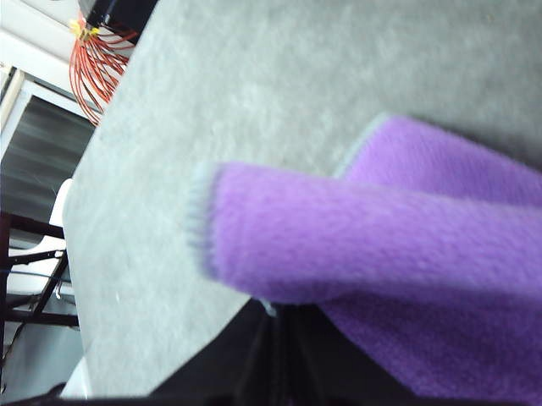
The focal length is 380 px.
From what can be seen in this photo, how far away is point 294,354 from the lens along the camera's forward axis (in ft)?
0.305

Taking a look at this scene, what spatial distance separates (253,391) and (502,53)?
6.70 inches

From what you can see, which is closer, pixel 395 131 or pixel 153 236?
pixel 395 131

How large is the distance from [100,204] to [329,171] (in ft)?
1.194

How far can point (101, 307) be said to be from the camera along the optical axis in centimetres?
38.2

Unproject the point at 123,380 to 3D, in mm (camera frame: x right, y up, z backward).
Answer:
(-125, -143, -309)

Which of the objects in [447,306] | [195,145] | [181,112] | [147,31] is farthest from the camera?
[147,31]

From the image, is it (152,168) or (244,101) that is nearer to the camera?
(244,101)

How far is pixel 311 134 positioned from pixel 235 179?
0.452 ft

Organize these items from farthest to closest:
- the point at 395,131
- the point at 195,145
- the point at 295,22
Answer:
the point at 195,145, the point at 295,22, the point at 395,131

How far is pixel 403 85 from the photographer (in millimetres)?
200

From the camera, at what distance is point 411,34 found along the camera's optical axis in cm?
20.6

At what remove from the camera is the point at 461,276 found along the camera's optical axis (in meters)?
0.106

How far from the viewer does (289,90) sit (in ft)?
0.886

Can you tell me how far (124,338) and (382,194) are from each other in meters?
0.298

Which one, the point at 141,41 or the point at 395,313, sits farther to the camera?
the point at 141,41

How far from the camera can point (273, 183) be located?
10.9cm

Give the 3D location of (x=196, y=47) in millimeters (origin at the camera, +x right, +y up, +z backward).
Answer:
(-87, 165, -411)

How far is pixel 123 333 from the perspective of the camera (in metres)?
0.333

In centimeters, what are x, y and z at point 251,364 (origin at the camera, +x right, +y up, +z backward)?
(-0.5, -3.2, -7.6)

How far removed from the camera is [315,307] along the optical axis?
104 mm

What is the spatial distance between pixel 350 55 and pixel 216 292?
17.5 cm
